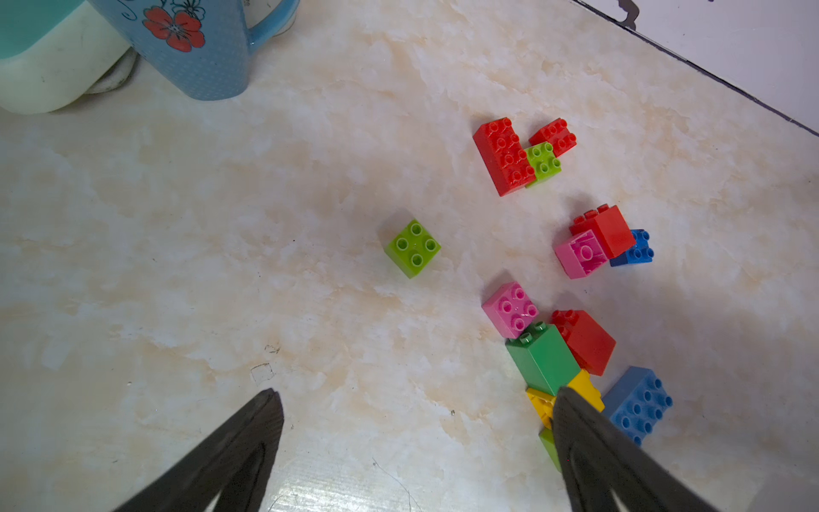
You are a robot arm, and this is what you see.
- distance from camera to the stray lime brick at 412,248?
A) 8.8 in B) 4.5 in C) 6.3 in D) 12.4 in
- A) 8.8 in
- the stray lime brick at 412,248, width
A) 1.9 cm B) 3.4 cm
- B) 3.4 cm
